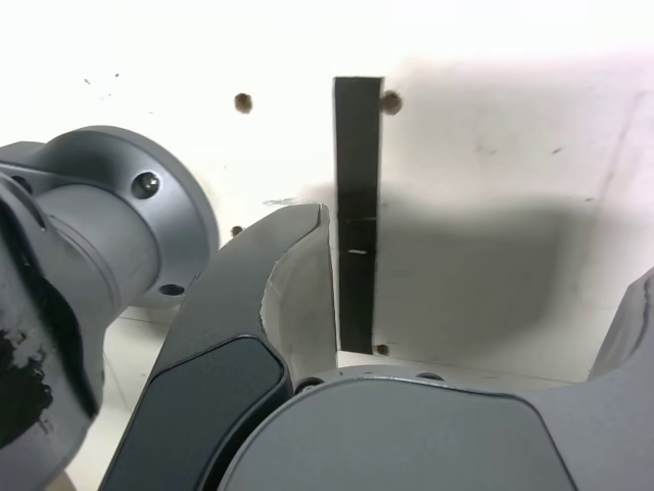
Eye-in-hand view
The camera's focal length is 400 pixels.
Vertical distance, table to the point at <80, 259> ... 6.2 cm
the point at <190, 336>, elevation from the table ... 12.0 cm
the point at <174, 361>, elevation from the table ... 12.6 cm
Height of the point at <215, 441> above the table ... 13.8 cm
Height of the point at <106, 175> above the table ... 2.0 cm
